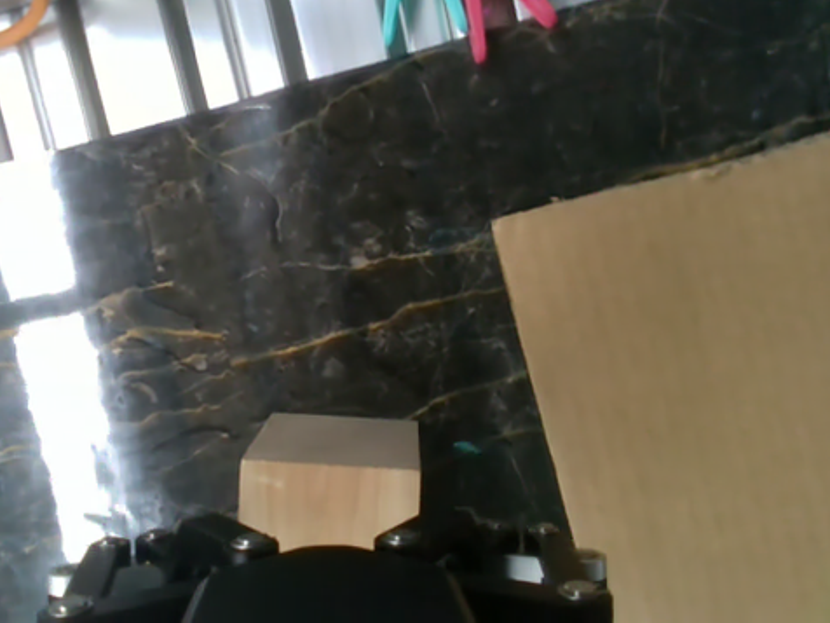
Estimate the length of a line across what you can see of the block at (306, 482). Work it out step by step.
True span: about 5.8 cm
Edges: (239, 482), (419, 482)
Span in the image = 419 - 239 = 180 px
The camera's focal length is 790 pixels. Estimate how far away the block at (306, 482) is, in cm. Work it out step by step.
Depth = focal length * true span / span in the image = 790 * 5.8 / 180 = 25.5 cm
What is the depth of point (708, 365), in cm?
28.9
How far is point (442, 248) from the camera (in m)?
0.300
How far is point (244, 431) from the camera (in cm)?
31.5
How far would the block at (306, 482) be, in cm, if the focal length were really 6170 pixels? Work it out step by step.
Depth = focal length * true span / span in the image = 6170 * 5.8 / 180 = 198.8 cm
